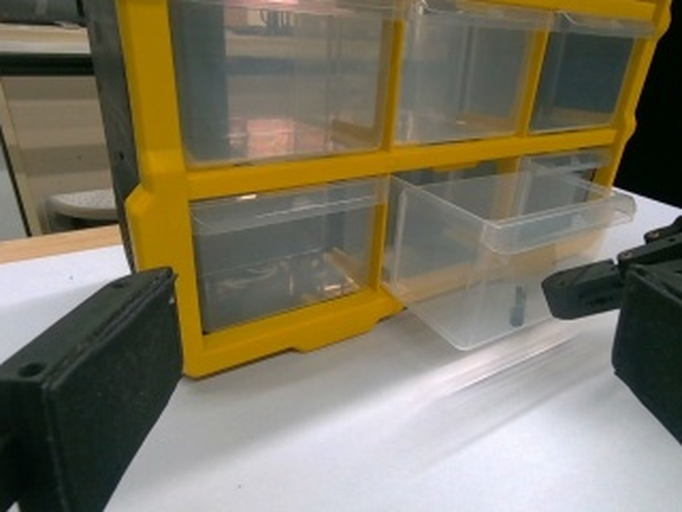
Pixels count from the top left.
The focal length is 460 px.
As seen in the photo, which lies farther from the camera: pixel (37, 348) or pixel (169, 56)? Answer in a sentence.
Between pixel (37, 348) and pixel (169, 56), the one lying at greater depth is pixel (169, 56).
Please estimate how far pixel (62, 92) lies from pixel (37, 348). Answer in a sentence.
The straight-line distance between pixel (62, 92) and pixel (37, 348) is 1.382 m.
Q: distance between pixel (342, 438) and pixel (50, 101)? Answer in a sentence.
In the real scene, pixel (342, 438) and pixel (50, 101) are separated by 1.300 m, point to point.
